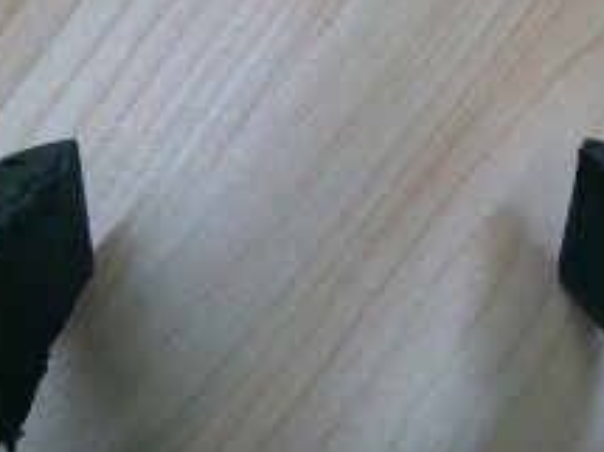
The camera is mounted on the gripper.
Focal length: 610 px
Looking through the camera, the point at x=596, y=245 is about eight centimetres away.
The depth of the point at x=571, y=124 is twelve centimetres.
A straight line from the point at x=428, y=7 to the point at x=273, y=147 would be five centimetres long.
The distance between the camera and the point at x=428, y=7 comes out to twelve centimetres.
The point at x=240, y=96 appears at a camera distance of twelve centimetres.
